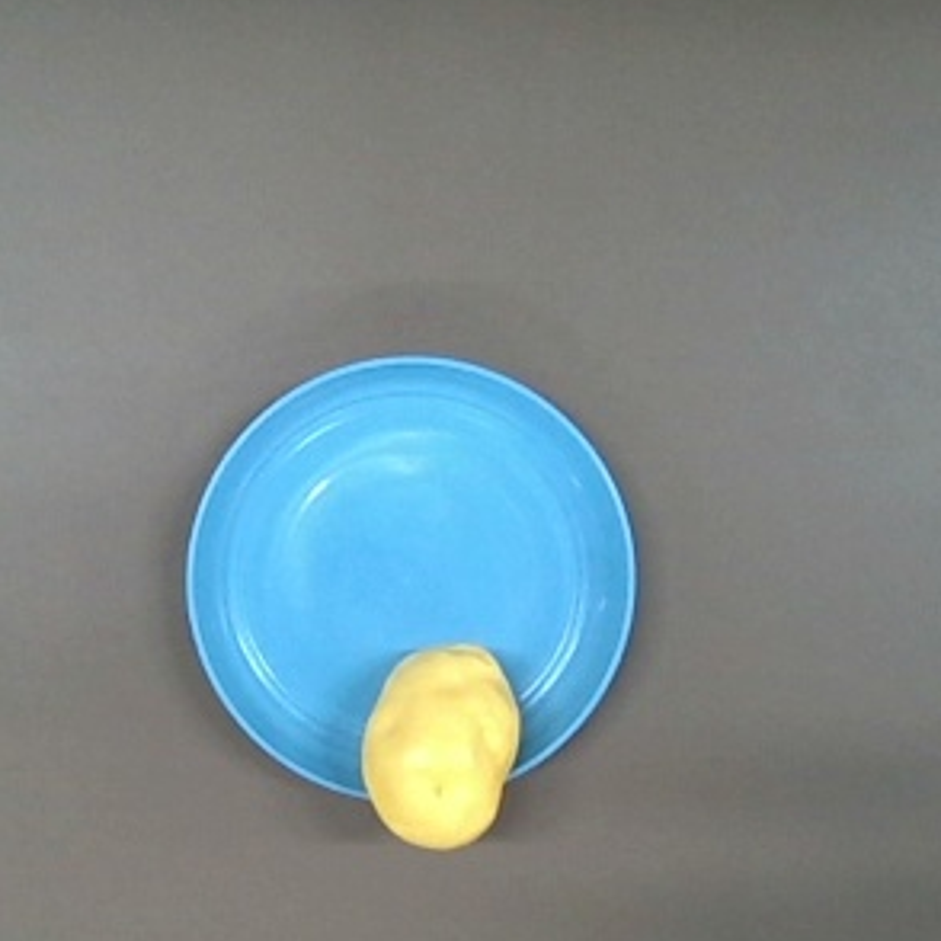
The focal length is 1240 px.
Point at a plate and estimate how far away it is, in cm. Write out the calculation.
Position in the image: (385, 532)
Opposite edges: (185, 598), (634, 546)
Size in pixels = sqrt((634 - 185)^2 + (598 - 546)^2) = 452 px
Physical size: about 20.2 cm
Depth = focal length * physical size / size in pixels = 1240 * 20.2 / 452 = 55.4 cm
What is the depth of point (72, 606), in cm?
59.0
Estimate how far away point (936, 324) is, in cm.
55.5
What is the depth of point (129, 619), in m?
0.59
